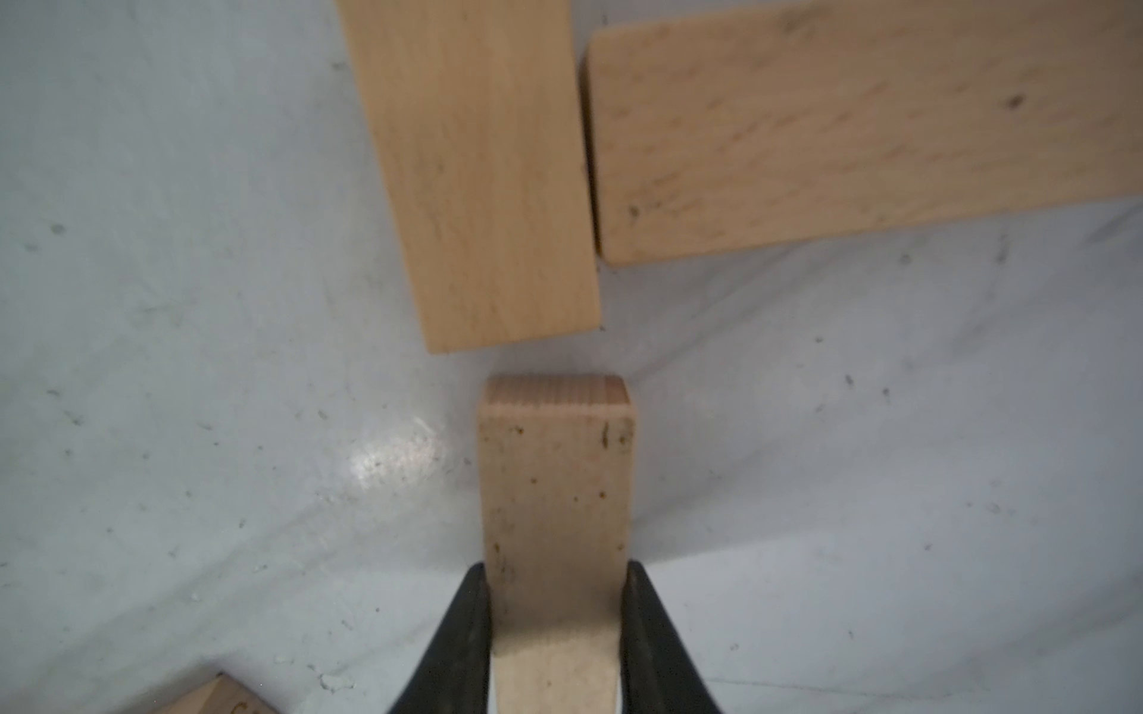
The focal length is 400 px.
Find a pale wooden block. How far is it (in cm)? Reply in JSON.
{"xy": [553, 425], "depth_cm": 7.1}
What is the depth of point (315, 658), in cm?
10.8
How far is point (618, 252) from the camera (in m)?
0.06
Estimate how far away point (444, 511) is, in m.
0.09
